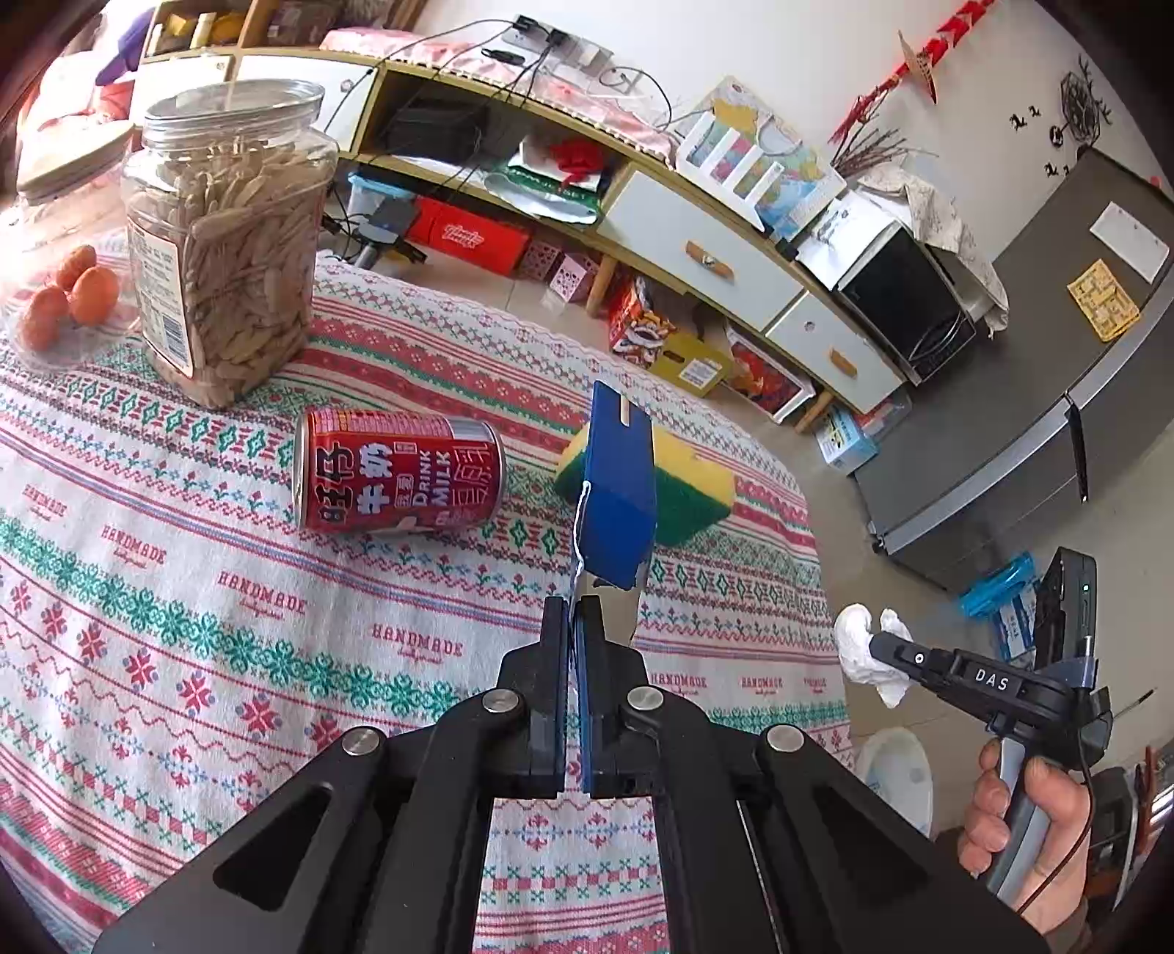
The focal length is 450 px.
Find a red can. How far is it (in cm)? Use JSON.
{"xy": [368, 472], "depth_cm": 15.6}
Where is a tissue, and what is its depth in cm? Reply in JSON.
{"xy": [853, 624], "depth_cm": 25.1}
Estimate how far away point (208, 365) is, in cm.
15.5
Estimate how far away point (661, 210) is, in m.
0.78
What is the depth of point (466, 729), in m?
0.06
